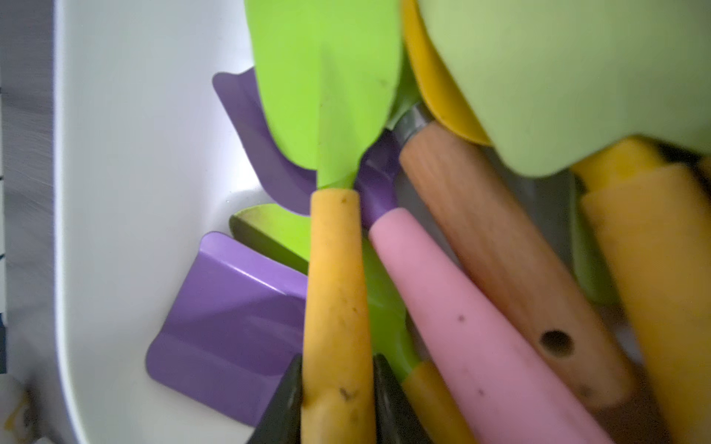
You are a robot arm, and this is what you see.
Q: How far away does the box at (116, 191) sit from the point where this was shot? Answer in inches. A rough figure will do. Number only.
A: 4
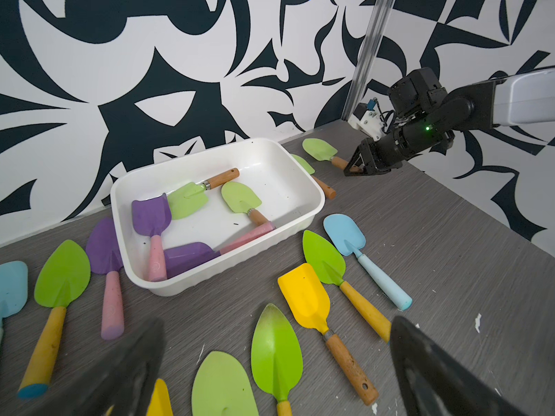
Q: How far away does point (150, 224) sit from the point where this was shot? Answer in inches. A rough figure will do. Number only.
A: 17
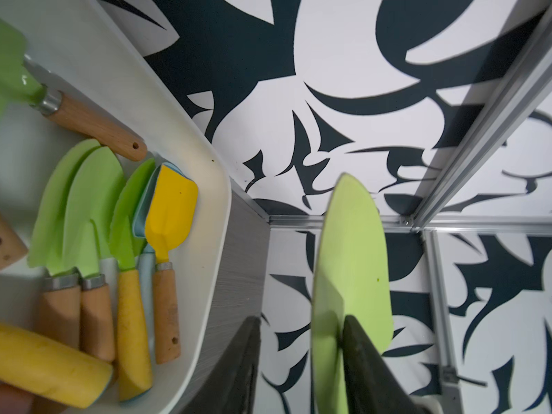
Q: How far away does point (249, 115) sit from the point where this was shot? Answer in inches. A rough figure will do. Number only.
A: 14
